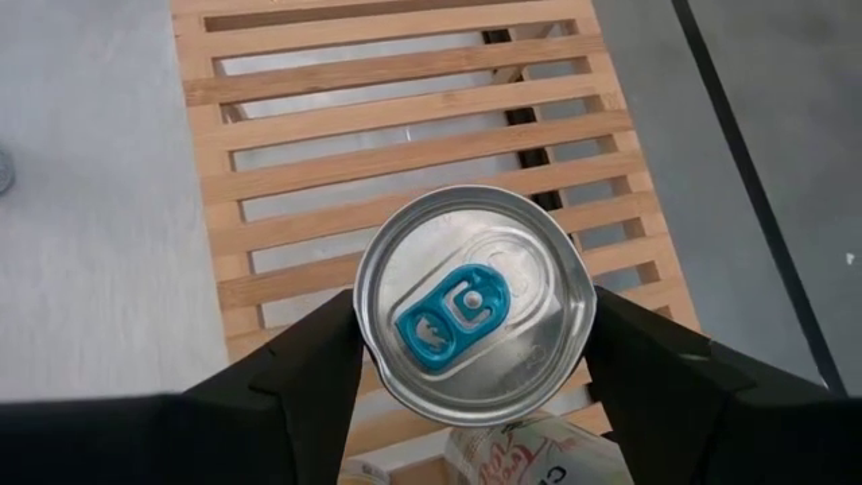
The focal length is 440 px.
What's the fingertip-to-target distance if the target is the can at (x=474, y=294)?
~16mm
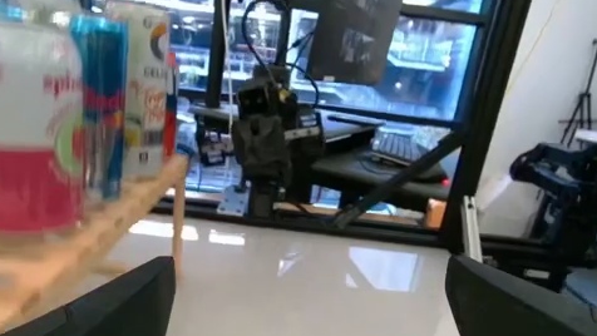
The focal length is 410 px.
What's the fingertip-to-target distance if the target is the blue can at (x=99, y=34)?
~240mm
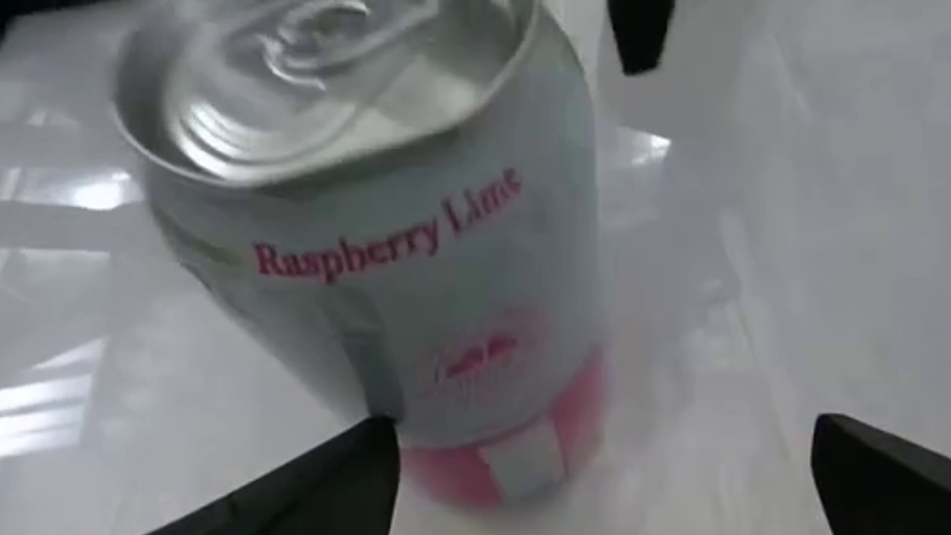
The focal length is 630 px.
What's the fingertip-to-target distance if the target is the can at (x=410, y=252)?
~51mm
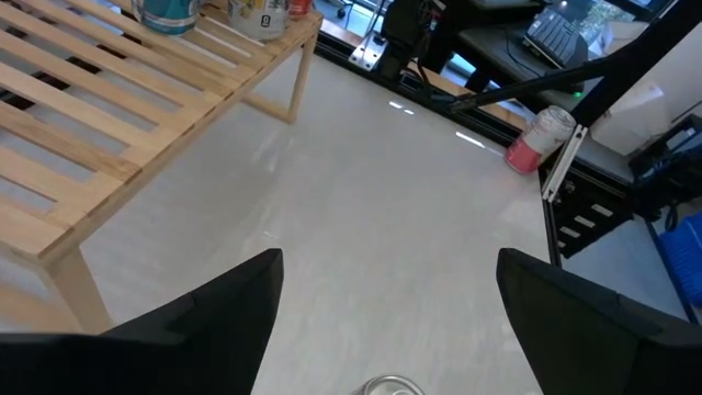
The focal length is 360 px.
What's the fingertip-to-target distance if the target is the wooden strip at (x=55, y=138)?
~215mm
